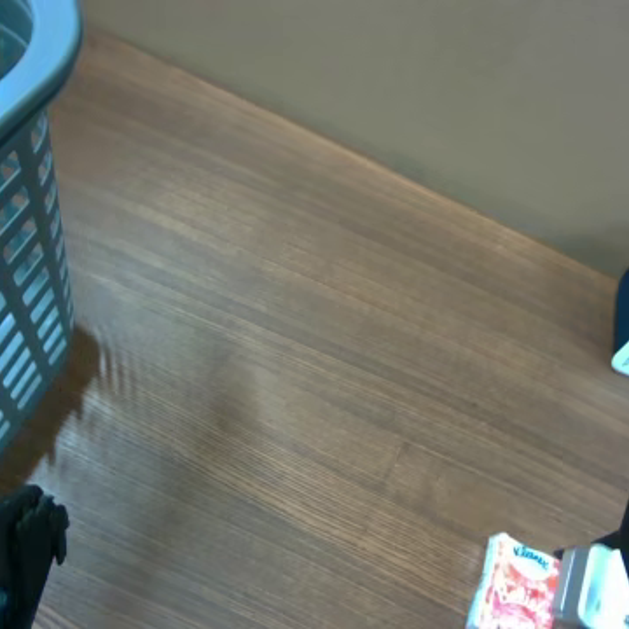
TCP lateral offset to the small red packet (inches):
right by 5
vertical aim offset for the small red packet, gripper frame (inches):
down by 11
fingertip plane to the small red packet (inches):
8
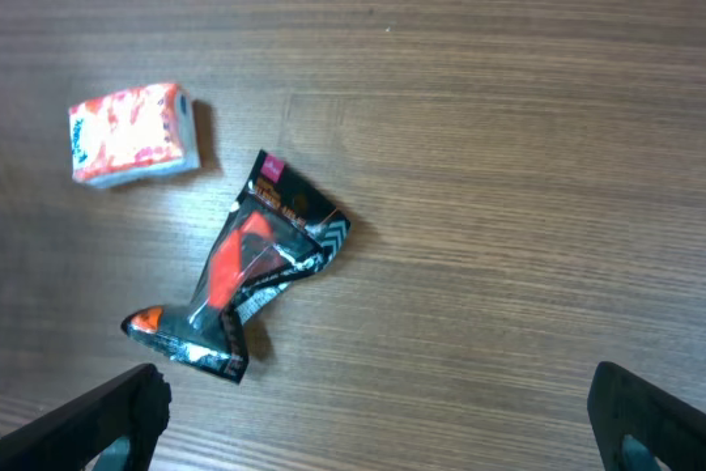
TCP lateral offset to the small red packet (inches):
left by 6
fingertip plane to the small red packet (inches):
7
